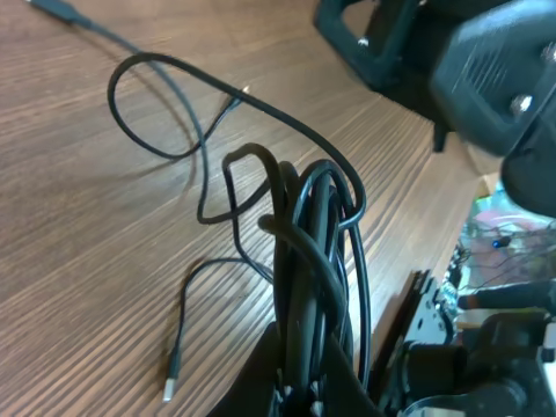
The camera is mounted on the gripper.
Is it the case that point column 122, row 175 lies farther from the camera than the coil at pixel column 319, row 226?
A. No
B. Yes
B.
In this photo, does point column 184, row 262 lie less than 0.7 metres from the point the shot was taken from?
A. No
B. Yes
B.
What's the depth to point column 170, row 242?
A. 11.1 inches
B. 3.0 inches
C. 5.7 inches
A.
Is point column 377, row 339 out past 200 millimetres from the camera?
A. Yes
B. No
A.
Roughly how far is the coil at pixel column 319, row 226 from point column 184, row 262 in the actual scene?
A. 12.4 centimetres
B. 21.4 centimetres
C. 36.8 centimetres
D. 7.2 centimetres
B.
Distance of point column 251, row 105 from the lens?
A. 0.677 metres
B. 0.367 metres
B.
